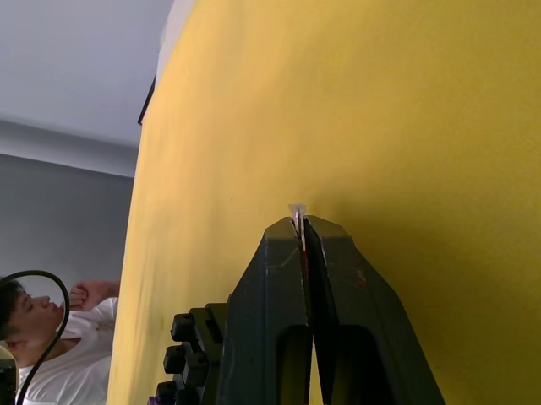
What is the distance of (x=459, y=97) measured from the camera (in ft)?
0.264

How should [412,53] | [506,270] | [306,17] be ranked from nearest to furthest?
[506,270], [412,53], [306,17]

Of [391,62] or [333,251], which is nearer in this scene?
[333,251]

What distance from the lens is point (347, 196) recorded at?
0.110 meters

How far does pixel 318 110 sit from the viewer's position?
13.1 cm

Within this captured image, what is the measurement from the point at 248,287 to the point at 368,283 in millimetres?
24

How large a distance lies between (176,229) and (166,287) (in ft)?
0.183

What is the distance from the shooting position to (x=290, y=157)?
14.5cm

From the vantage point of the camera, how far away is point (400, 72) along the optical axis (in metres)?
0.097

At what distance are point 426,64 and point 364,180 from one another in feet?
0.119

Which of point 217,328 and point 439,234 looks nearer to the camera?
point 439,234

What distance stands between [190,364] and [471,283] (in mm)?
117

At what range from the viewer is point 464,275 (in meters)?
0.074

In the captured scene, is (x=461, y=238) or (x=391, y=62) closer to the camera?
(x=461, y=238)

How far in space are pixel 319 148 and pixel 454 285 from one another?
6.9cm

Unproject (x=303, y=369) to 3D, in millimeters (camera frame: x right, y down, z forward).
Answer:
(6, 32, 61)

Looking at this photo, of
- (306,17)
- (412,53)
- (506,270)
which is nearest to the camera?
(506,270)

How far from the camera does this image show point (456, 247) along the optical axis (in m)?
0.077

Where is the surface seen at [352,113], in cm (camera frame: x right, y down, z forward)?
(2.7, -3.0, 11.3)

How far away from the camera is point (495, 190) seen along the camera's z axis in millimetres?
72

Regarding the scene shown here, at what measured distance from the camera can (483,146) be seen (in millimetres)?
75

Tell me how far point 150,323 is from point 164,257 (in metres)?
0.082

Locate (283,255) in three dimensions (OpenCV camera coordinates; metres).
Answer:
(0.002, 0.012, 0.071)
